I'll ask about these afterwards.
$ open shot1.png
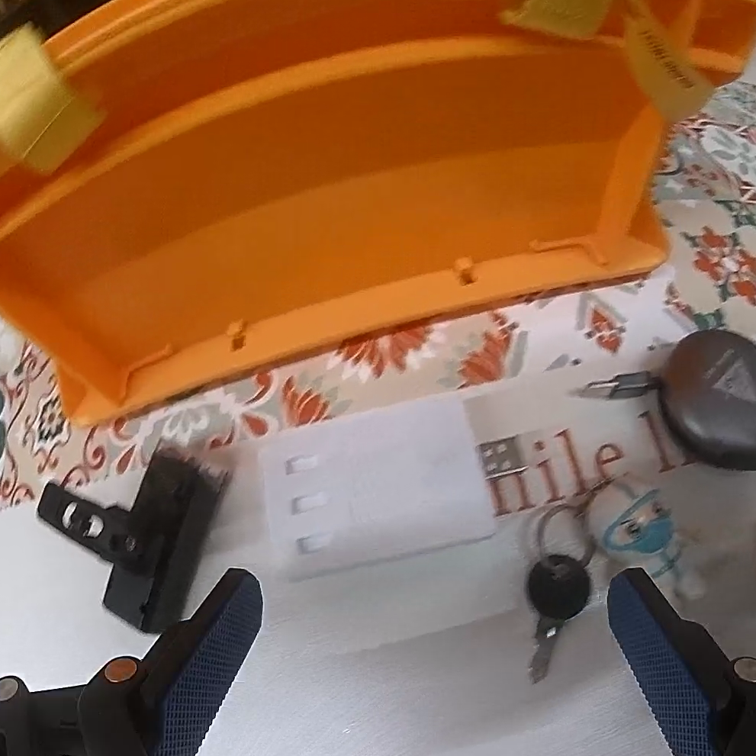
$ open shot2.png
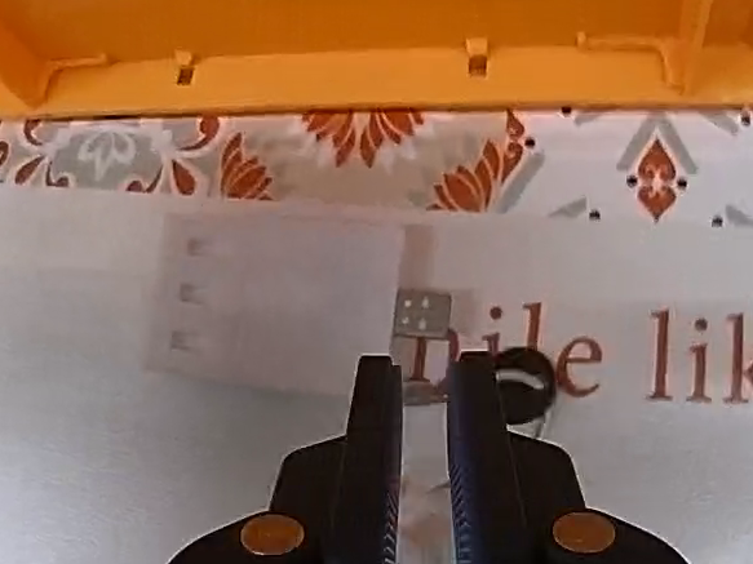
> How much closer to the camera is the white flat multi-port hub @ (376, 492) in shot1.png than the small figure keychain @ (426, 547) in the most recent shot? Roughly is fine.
47mm
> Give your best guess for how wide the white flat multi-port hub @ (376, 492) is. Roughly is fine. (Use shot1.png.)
51mm
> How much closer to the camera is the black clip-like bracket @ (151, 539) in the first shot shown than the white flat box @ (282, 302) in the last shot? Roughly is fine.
76mm
